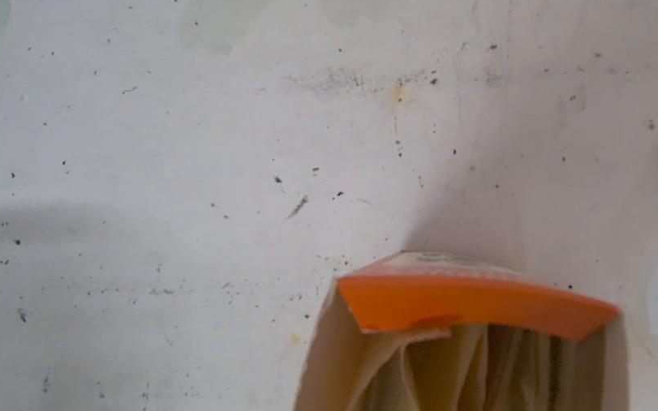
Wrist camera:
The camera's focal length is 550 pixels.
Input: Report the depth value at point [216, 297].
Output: I'd estimate 0.243 m.
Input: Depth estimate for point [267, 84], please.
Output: Looks like 0.244 m.
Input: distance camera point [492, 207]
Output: Depth: 0.207 m.
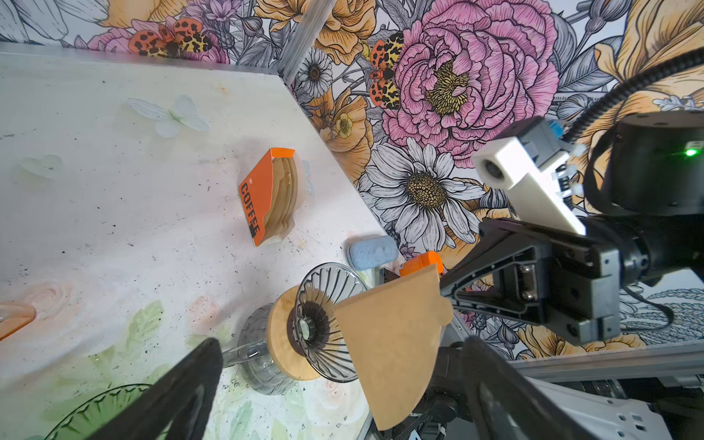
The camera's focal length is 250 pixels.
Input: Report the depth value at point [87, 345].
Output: I'd estimate 0.260 m.
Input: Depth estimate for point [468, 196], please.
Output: Looks like 0.602 m.
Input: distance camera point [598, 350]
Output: Depth: 0.557 m.
